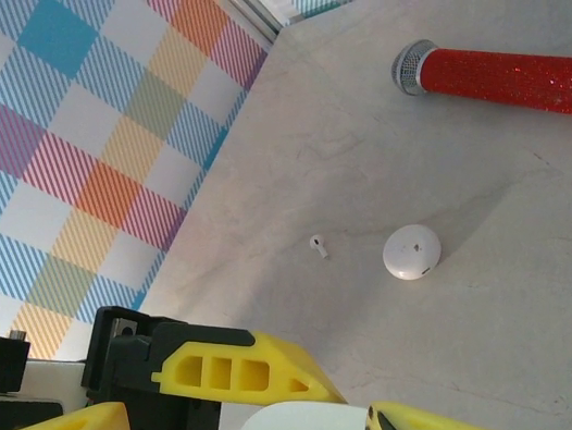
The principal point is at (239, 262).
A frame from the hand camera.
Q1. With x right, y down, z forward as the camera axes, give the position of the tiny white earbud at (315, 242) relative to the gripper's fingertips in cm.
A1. (8.2, -5.8, 37.5)

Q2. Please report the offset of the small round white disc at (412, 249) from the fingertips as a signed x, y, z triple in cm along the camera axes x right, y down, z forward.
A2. (14.5, -4.6, 26.7)

